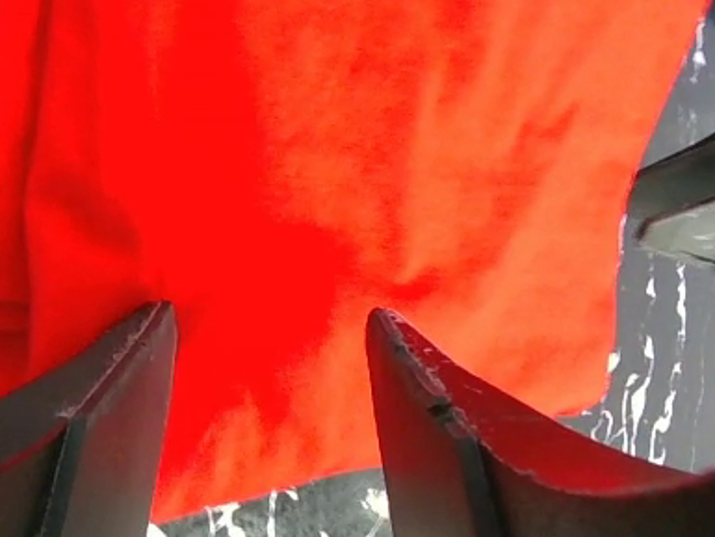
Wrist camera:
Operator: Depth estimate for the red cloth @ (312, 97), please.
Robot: 0.160 m
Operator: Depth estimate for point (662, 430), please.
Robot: 0.428 m
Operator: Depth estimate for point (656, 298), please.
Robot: 0.388 m
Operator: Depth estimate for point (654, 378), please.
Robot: 0.406 m
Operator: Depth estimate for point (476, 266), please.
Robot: 0.212 m
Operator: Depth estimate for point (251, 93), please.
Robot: 0.149 m
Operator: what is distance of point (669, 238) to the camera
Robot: 0.289 m
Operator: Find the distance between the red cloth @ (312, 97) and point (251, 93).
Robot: 0.016 m
